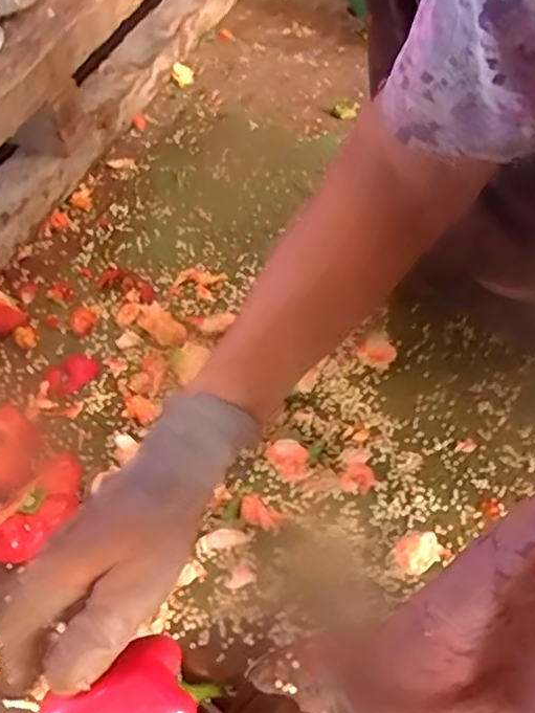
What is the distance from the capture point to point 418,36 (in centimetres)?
30.6

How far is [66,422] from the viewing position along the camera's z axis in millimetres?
566

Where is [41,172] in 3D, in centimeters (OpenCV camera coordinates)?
(-25.6, -20.3, 72.1)

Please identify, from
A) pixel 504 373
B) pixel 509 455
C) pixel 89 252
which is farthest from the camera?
pixel 89 252

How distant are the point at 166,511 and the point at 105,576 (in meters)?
0.041

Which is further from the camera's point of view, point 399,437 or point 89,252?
point 89,252

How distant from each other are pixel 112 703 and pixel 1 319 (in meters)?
0.422

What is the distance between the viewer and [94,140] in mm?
789

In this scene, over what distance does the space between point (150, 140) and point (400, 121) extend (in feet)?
1.889

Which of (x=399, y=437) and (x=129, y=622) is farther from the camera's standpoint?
(x=399, y=437)

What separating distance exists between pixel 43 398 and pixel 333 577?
305mm

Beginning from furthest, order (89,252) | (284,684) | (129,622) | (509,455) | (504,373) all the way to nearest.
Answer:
(89,252) → (504,373) → (509,455) → (284,684) → (129,622)

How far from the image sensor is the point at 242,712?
0.318 m

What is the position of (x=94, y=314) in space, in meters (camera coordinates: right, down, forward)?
(-0.176, -0.039, 0.639)

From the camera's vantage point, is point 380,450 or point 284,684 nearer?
point 284,684

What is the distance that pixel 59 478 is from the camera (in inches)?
19.62

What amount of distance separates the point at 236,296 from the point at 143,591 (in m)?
0.410

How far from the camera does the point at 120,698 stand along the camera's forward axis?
0.283 meters

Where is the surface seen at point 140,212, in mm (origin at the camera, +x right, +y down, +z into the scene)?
(-148, -161, 741)

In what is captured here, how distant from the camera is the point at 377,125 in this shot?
34.7 centimetres

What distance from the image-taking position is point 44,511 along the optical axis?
1.580 feet

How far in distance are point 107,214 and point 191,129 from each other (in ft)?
0.609

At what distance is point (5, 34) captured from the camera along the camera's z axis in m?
0.659
